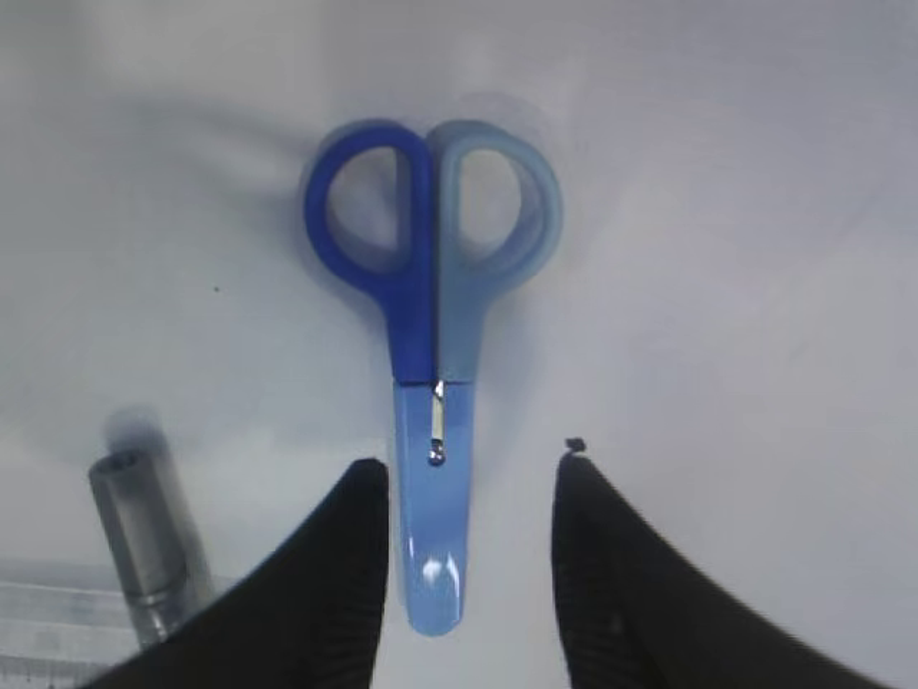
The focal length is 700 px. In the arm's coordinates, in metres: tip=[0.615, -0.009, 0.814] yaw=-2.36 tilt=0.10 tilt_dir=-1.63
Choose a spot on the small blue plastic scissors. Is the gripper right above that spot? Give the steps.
Small blue plastic scissors: at (431, 359)
Spot straight below the gripper: (457, 405)
Gap right in the picture: about -0.006 m
Gap up in the picture: about 0.012 m
Picture right, in the arm's axes = (cos(yaw), sin(yaw)) = (cos(-2.36), sin(-2.36)) = (-0.710, -0.704)
Picture up, in the arm's axes = (-sin(yaw), cos(yaw)) = (0.704, -0.710)
Move = gap right * picture right + gap up * picture up = -0.006 * (-0.710, -0.704) + 0.012 * (0.704, -0.710) = (0.013, -0.004) m
New position = tip + move = (0.615, -0.009) + (0.013, -0.004) = (0.628, -0.013) m
Distance to move = sqrt(0.013^2 + (-0.004)^2) = 0.014 m
Lined up (within 0.02 m)? 0.014 < 0.02, so yes
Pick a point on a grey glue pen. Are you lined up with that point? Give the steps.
Grey glue pen: at (141, 538)
Spot straight below the gripper: (457, 405)
Gap right in the picture: about -0.069 m
Gap up in the picture: about -0.026 m
Picture right, in the arm's axes = (cos(yaw), sin(yaw)) = (cos(-2.36), sin(-2.36)) = (-0.710, -0.704)
Picture up, in the arm's axes = (-sin(yaw), cos(yaw)) = (0.704, -0.710)
Move = gap right * picture right + gap up * picture up = -0.069 * (-0.710, -0.704) + (-0.026) * (0.704, -0.710) = (0.031, 0.067) m
New position = tip + move = (0.615, -0.009) + (0.031, 0.067) = (0.646, 0.058) m
Distance to move = sqrt(0.031^2 + 0.067^2) = 0.074 m
Lined up (within 0.02 m)? 0.074 >= 0.02, so no
